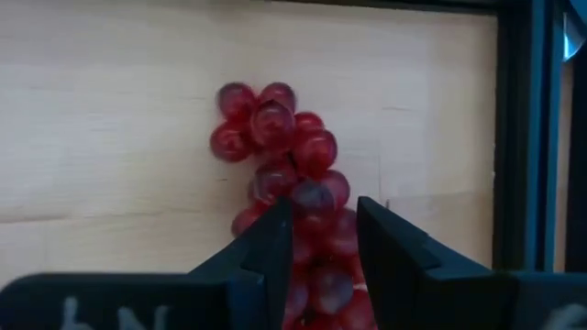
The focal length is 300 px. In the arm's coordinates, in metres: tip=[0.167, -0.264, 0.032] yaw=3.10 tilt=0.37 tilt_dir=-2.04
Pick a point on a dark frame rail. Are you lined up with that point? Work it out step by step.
Dark frame rail: pixel (523, 137)
Spot straight below the gripper: (320, 214)
Error right in the image ≈ 0.124 m
Error up in the image ≈ 0.031 m
Image right, in the arm's axes = (cos(yaw), sin(yaw)) = (cos(3.10), sin(3.10)) = (-0.999, 0.042)
Image up, in the arm's axes = (-sin(yaw), cos(yaw)) = (-0.042, -0.999)
Move = error right · image right + error up · image up = 0.124 · (-0.999, 0.042) + 0.031 · (-0.042, -0.999) = (-0.125, -0.026) m
Target = tip + move = (0.167, -0.264) + (-0.125, -0.026) = (0.042, -0.290) m
Length of the move = √((-0.125)² + (-0.026)²) = 0.128 m
Lined up (within 0.02 m)? 0.128 ≥ 0.02, so no
